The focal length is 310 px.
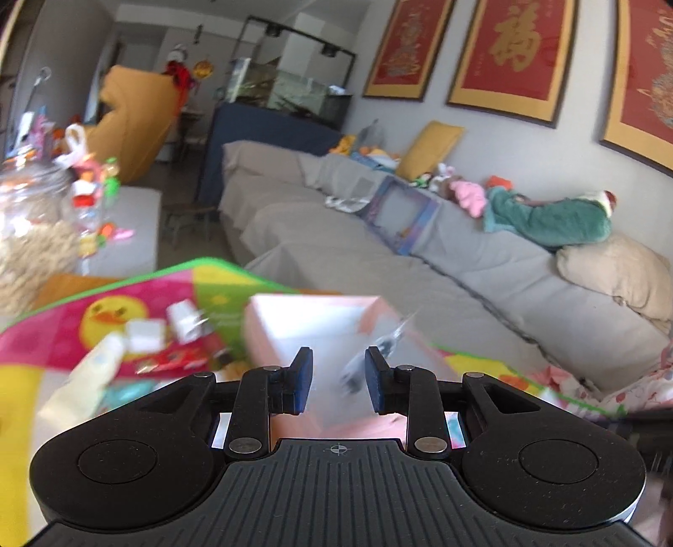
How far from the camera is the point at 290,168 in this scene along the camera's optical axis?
202.3 centimetres

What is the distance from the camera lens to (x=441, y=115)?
5.091 feet

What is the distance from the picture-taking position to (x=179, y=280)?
1.446 ft

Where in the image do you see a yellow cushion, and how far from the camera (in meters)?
(429, 147), 1.480 meters

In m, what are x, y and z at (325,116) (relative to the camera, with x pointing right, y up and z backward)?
(-0.100, 1.348, -2.414)

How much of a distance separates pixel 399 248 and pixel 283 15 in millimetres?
4010

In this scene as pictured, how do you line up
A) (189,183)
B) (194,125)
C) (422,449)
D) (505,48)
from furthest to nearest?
(194,125), (189,183), (505,48), (422,449)

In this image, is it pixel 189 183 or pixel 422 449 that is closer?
pixel 422 449

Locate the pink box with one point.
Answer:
[309, 324]

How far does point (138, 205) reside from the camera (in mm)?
989

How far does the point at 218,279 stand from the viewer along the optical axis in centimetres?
48.1

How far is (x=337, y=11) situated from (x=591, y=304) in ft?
11.735

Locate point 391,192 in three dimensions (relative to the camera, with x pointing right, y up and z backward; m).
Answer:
(0.264, 0.416, -1.500)

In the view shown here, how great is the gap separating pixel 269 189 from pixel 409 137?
90.5 cm

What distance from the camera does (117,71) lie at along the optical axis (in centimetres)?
113.4

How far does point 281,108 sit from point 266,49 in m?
2.470

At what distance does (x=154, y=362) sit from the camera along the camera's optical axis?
11.15 inches

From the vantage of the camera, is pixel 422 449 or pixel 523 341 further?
pixel 523 341

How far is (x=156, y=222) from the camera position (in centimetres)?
91.0
